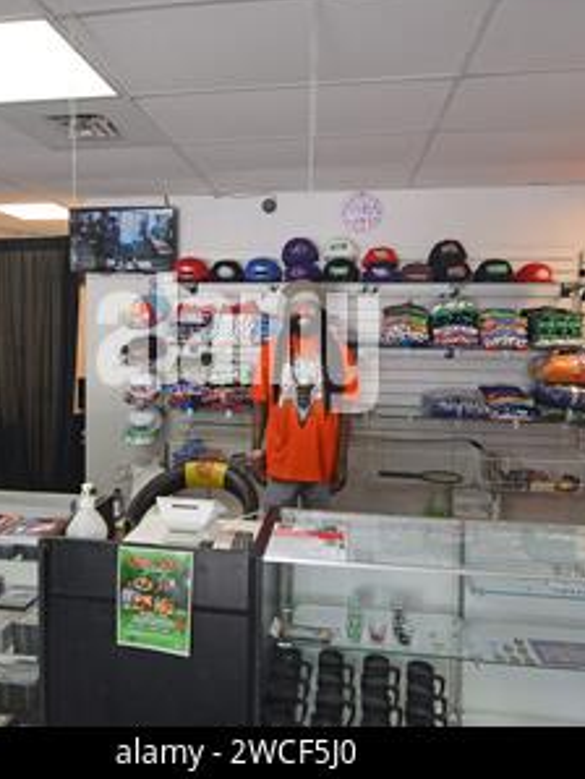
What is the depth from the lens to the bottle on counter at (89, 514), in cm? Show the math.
Edge pixels: (86, 482), (86, 540)
True size parallel to the image plane: about 17.1 cm
Size in the image = 540 - 482 = 58 px
Focal length: about 630 px
Depth = focal length * true size / size in the image = 630 * 17.1 / 58 = 185.7 cm
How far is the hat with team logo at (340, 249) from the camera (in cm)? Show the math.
Edge pixels: (324, 249), (360, 251)
True size parallel to the image plane: about 24.0 cm
Size in the image = sqrt((360 - 324)^2 + (251 - 249)^2) = 36 px
Depth = focal length * true size / size in the image = 630 * 24.0 / 36 = 420.0 cm
